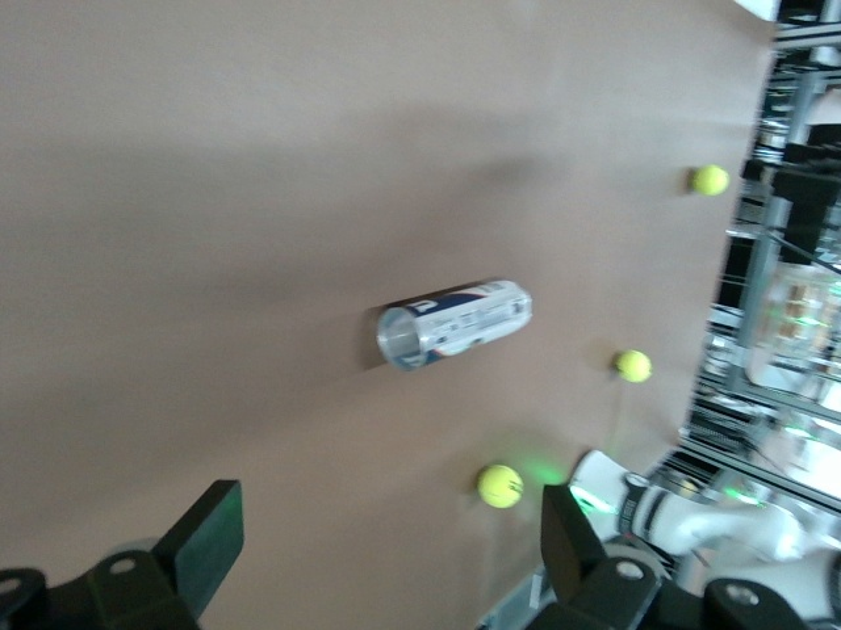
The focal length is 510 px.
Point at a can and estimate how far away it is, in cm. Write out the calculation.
Location: (425, 331)
Endpoints: (447, 294), (462, 351)
Size in pixels = √((462 - 447)² + (351 - 294)²) = 59 px
True size ≈ 7.1 cm
Depth = focal length × true size / size in pixels = 510 × 7.1 / 59 = 61.4 cm
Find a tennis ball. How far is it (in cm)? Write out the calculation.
Location: (501, 484)
Endpoints: (477, 486), (522, 486)
Size in pixels = 522 - 477 = 45 px
True size ≈ 7.2 cm
Depth = focal length × true size / size in pixels = 510 × 7.2 / 45 = 81.6 cm
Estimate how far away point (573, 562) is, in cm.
11.6
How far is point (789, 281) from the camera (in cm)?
212.2
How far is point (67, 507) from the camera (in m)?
0.411
